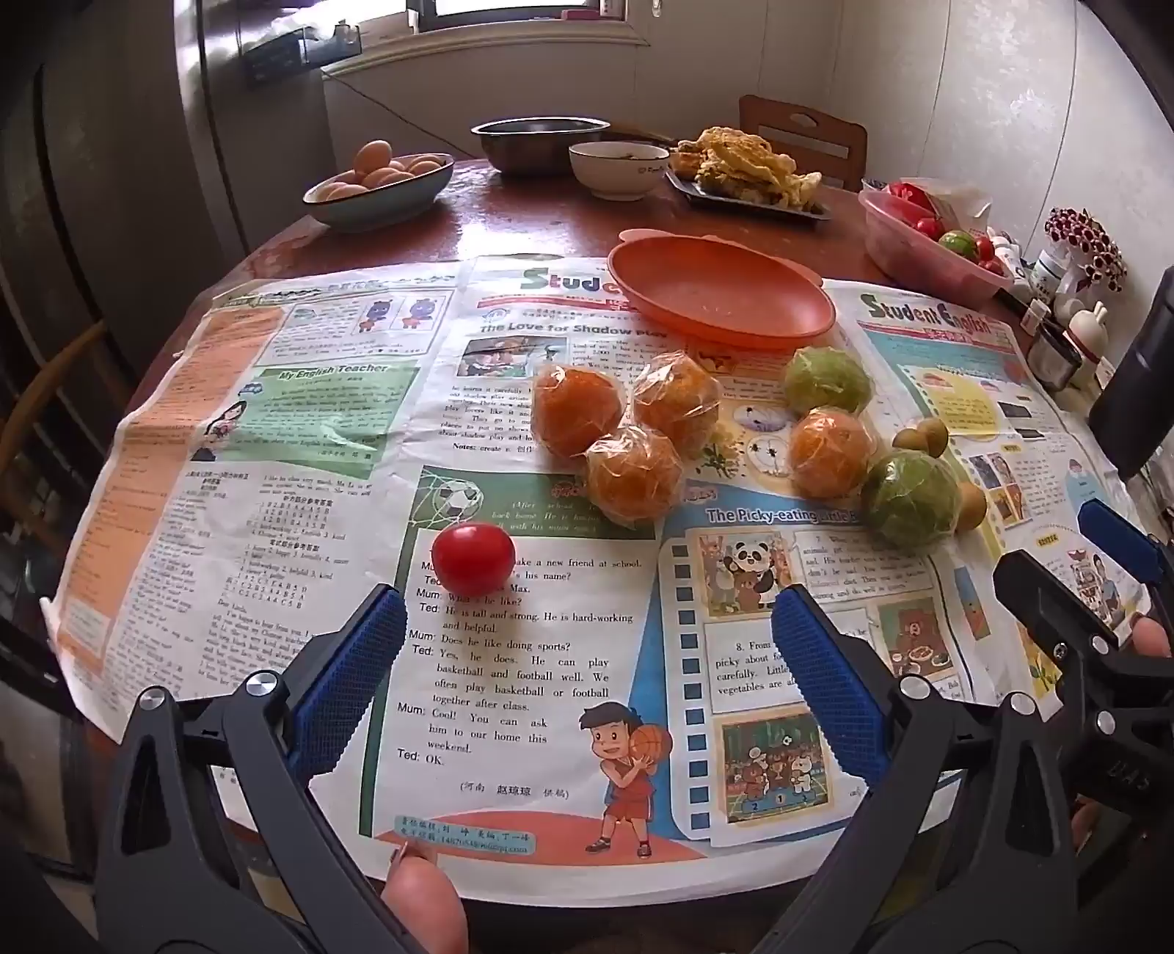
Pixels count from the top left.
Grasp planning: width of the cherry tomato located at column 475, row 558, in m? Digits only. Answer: 0.029
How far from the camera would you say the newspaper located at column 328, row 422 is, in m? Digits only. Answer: 0.217
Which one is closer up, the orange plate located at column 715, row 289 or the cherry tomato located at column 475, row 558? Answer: cherry tomato
